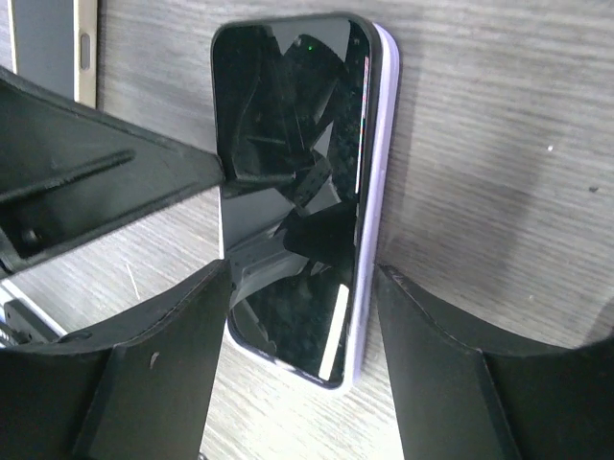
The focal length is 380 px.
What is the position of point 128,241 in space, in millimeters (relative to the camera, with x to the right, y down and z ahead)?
(-117, 8, 243)

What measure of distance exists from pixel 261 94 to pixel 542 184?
101 millimetres

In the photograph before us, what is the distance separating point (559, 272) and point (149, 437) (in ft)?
0.408

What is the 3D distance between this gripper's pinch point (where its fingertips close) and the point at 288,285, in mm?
15

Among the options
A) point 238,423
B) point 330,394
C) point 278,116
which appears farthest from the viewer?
point 238,423

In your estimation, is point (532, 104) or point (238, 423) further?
point (238, 423)

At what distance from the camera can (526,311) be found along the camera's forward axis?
126mm

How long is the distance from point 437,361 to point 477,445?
0.016 m

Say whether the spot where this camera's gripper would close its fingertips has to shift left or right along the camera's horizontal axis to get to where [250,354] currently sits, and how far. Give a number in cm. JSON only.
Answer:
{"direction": "left", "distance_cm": 2.6}

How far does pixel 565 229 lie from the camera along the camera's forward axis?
0.377ft

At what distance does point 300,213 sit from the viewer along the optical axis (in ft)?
0.490

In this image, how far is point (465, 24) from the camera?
116 mm

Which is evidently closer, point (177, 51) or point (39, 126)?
point (39, 126)

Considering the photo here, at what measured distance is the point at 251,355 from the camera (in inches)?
7.28

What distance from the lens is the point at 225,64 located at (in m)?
0.147

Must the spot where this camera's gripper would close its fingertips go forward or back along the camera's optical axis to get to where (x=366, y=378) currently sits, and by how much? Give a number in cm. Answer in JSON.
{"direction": "forward", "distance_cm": 1.9}

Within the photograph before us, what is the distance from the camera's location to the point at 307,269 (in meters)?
0.155

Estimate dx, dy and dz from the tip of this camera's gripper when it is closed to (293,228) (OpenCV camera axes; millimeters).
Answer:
(-3, -18, 4)

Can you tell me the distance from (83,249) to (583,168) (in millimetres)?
300

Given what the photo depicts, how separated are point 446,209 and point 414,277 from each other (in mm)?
30

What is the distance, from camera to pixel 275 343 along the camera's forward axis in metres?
0.174

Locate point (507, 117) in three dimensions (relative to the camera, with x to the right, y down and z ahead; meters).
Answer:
(0.062, -0.035, 0.116)

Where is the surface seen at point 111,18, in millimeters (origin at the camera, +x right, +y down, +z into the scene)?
(-106, -114, 200)

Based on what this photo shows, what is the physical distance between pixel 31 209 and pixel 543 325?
178 mm

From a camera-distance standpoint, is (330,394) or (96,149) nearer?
(96,149)

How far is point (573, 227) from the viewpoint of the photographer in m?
0.114

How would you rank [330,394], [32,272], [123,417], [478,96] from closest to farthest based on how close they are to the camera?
[123,417]
[478,96]
[330,394]
[32,272]
